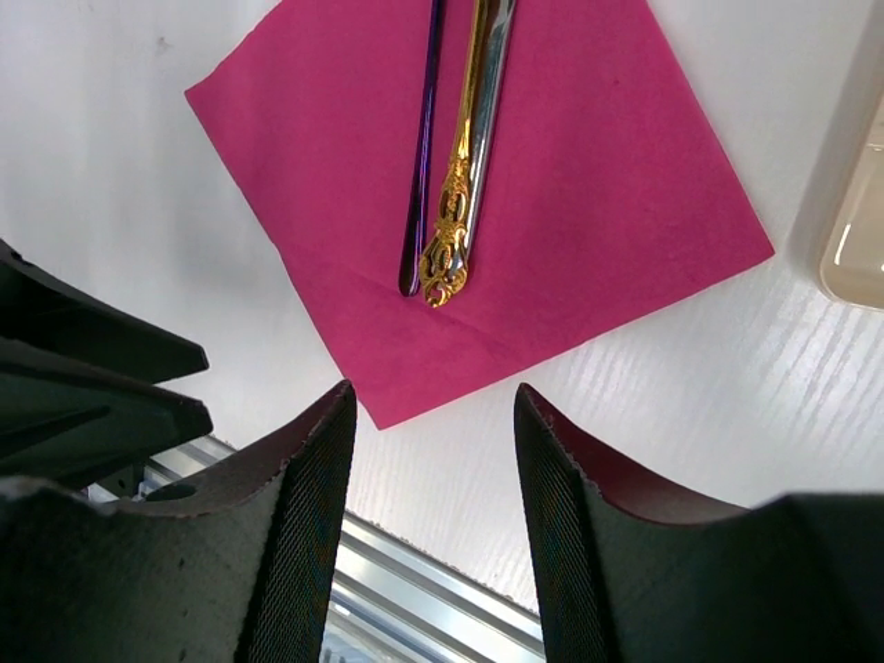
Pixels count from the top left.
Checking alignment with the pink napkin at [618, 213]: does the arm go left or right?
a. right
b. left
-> a
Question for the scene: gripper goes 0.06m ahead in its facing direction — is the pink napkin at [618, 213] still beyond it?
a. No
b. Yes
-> b
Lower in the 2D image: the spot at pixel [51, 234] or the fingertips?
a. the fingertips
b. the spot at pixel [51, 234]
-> a
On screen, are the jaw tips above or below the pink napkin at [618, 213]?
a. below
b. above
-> a
